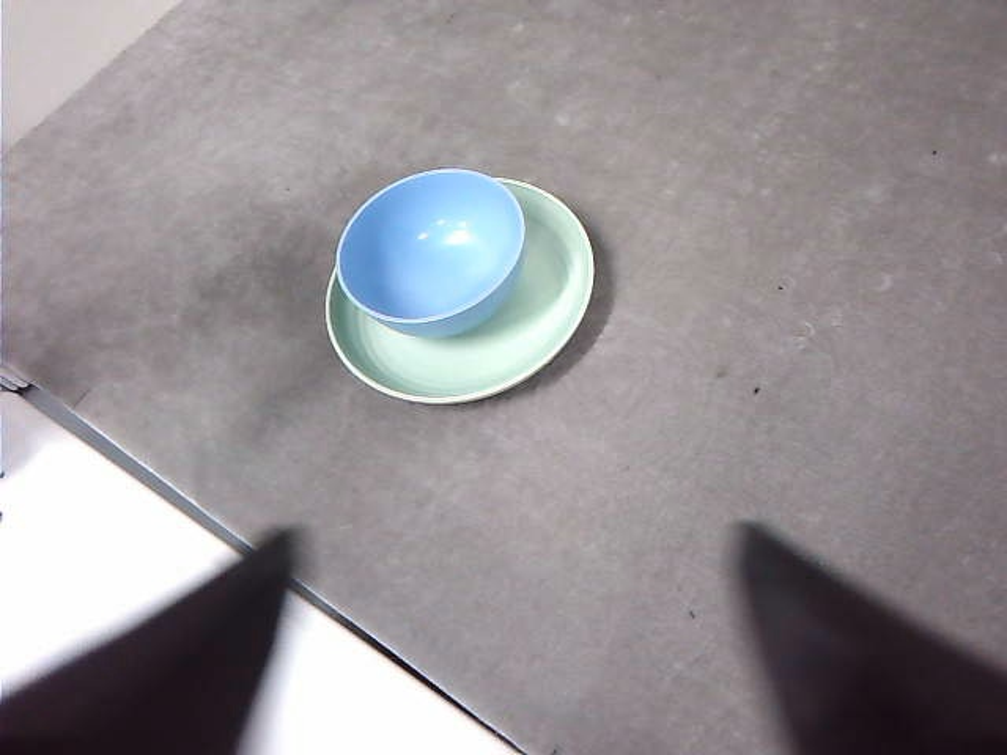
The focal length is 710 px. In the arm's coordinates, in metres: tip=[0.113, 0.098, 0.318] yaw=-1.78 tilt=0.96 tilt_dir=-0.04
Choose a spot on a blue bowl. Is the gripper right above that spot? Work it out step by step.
Blue bowl: pixel (428, 255)
Going straight down, the gripper lands at: (647, 738)
Error right in the picture ≈ -0.132 m
Error up in the picture ≈ 0.325 m
Picture right, in the arm's axes = (cos(yaw), sin(yaw)) = (cos(-1.78), sin(-1.78)) = (-0.208, -0.978)
Picture up, in the arm's axes = (-sin(yaw), cos(yaw)) = (0.978, -0.208)
Move = error right · picture right + error up · picture up = -0.132 · (-0.208, -0.978) + 0.325 · (0.978, -0.208) = (0.345, 0.061) m
Goal = tip + move = (0.113, 0.098) + (0.345, 0.061) = (0.458, 0.159) m
Distance to move = √(0.345² + 0.061²) = 0.350 m
Lined up (within 0.02 m)? 0.350 ≥ 0.02, so no
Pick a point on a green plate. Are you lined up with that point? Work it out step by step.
Green plate: pixel (480, 362)
Going straight down, the gripper lands at: (647, 738)
Error right in the picture ≈ -0.094 m
Error up in the picture ≈ 0.235 m
Picture right, in the arm's axes = (cos(yaw), sin(yaw)) = (cos(-1.78), sin(-1.78)) = (-0.208, -0.978)
Picture up, in the arm's axes = (-sin(yaw), cos(yaw)) = (0.978, -0.208)
Move = error right · picture right + error up · picture up = -0.094 · (-0.208, -0.978) + 0.235 · (0.978, -0.208) = (0.249, 0.043) m
Goal = tip + move = (0.113, 0.098) + (0.249, 0.043) = (0.362, 0.141) m
Distance to move = √(0.249² + 0.043²) = 0.253 m
Lined up (within 0.02 m)? 0.253 ≥ 0.02, so no
